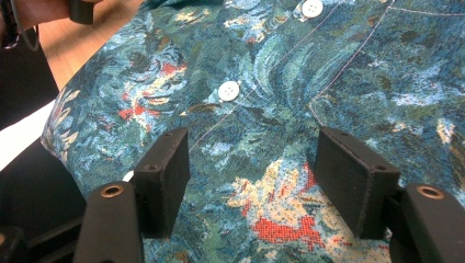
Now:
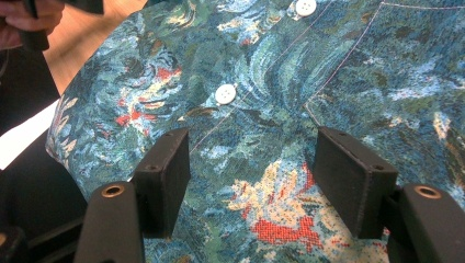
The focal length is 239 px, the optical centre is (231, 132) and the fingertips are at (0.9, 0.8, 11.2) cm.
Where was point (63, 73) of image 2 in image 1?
[63, 69]
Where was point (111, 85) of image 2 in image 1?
[115, 79]
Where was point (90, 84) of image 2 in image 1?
[94, 78]
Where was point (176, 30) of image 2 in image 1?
[183, 26]
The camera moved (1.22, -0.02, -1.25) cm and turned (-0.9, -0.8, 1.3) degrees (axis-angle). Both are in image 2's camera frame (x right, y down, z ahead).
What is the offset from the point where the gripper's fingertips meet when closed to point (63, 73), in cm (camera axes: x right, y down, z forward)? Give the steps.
Same point in image 1: (63, 69)
Lens distortion: small
With the camera's turn undone = (63, 69) rotated by (0.9, 0.8, -1.3) degrees = (66, 69)
Shift in y = 69 - 73 = -4 px, too small to triangulate
Depth by eye ≈ 26.4 cm
Right of the camera ≈ -18.8 cm
Down from the camera ≈ -6.5 cm
From the fingertips = (right, down, depth) - fingertips = (-18.8, -6.5, 26.4) - (0.9, 0.8, 11.2) = (-19.7, -7.3, 15.2) cm
Between the fingers? no
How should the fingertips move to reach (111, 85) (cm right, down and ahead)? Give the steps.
Same point in image 1: (115, 79)
Lens distortion: small
With the camera's turn undone = (115, 79) rotated by (0.9, 0.8, -1.3) degrees = (117, 78)
Shift in y = 78 - 85 = -7 px, too small to triangulate
Depth by eye ≈ 18.8 cm
Right of the camera = (x - centre x) * depth / focal length = (111 - 231) * 18.8 / 239 = -9.4 cm
Down from the camera = (y - centre y) * depth / focal length = (85 - 132) * 18.8 / 239 = -3.7 cm
From the fingertips = (right, down, depth) - fingertips = (-9.4, -3.7, 18.8) - (0.9, 0.8, 11.2) = (-10.3, -4.5, 7.6) cm
Between the fingers? no
